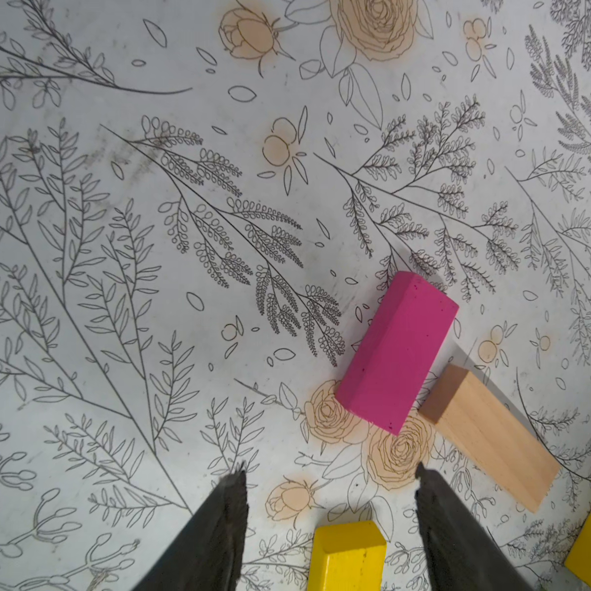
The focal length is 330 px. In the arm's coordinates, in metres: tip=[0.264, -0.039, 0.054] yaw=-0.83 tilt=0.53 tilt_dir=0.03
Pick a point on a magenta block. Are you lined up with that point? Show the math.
Magenta block: pixel (398, 354)
Going straight down, the gripper lands at: (283, 417)
Offset right in the image ≈ 0.046 m
Offset up in the image ≈ 0.025 m
Image right, in the arm's axes = (cos(yaw), sin(yaw)) = (cos(-0.83), sin(-0.83)) = (0.675, -0.738)
Image up, in the arm's axes = (-sin(yaw), cos(yaw)) = (0.738, 0.675)
Move = offset right × image right + offset up × image up = 0.046 × (0.675, -0.738) + 0.025 × (0.738, 0.675) = (0.050, -0.017) m
Target = tip + move = (0.264, -0.039) + (0.050, -0.017) = (0.314, -0.056) m
Distance to move = √(0.050² + (-0.017)²) = 0.053 m
Lined up (within 0.02 m)? 0.053 ≥ 0.02, so no
